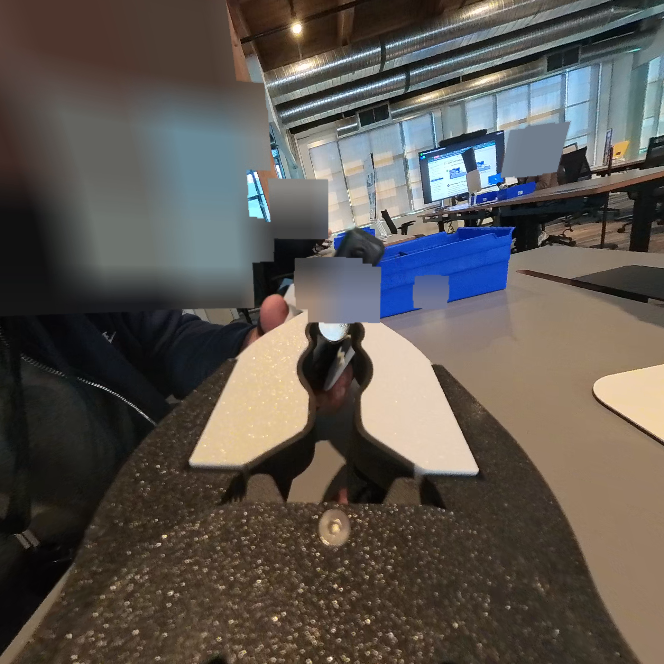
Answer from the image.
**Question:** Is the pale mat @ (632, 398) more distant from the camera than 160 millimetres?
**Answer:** yes

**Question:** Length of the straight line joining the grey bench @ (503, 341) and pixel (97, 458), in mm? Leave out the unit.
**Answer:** 440

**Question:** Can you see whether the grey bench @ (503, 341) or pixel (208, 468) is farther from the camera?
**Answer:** grey bench @ (503, 341)

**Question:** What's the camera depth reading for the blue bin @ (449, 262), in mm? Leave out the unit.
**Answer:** 458

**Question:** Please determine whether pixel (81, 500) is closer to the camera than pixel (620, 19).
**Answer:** yes

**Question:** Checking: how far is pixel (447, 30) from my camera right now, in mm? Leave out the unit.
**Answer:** 3603

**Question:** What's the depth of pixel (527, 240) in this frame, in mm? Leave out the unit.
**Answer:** 2820

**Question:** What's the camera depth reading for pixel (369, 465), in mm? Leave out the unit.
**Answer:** 73

